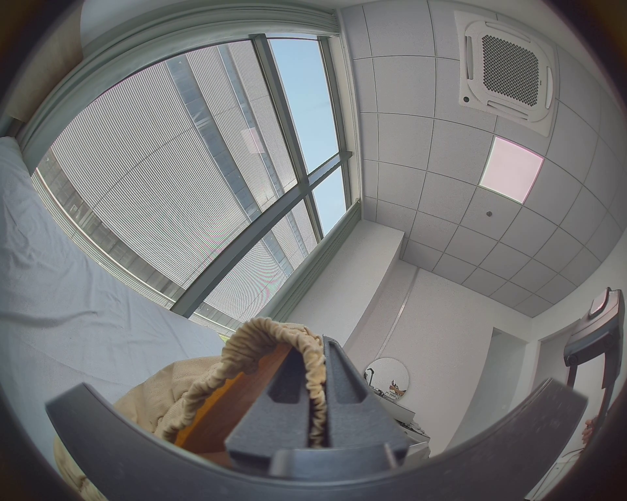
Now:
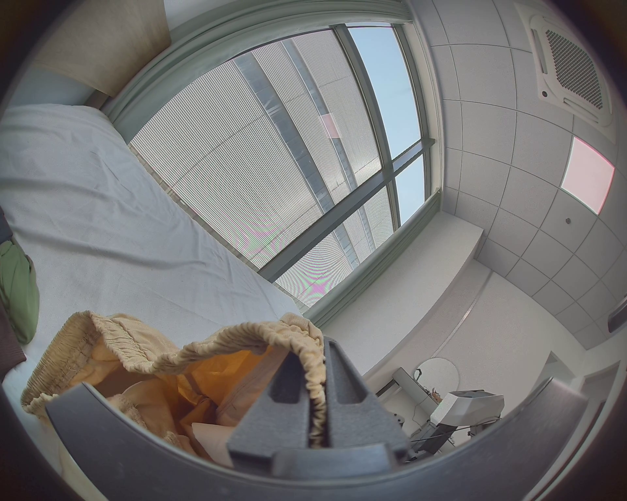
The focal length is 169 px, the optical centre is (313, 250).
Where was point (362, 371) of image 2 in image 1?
hidden
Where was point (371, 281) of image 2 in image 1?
[299, 297]
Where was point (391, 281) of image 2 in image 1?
[320, 294]
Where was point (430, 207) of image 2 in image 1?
[351, 217]
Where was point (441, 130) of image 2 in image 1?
[358, 143]
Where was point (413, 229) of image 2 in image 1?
[337, 239]
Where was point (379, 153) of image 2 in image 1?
[294, 169]
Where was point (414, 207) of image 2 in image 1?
[336, 218]
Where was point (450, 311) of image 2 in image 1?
[385, 312]
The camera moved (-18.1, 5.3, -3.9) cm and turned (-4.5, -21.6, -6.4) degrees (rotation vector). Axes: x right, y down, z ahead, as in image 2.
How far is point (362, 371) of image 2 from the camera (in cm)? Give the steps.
Same point in image 1: hidden, so can't triangulate
Depth by eye ≈ 156.8 cm
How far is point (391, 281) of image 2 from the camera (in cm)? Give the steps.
Same point in image 1: (320, 294)
Lens distortion: small
Without the rotation = (320, 294) rotated by (4.5, 21.6, 6.4) degrees = (382, 287)
Shift in x = 382 − 391 = -9 px, too small to triangulate
Depth by eye ≈ 209.2 cm
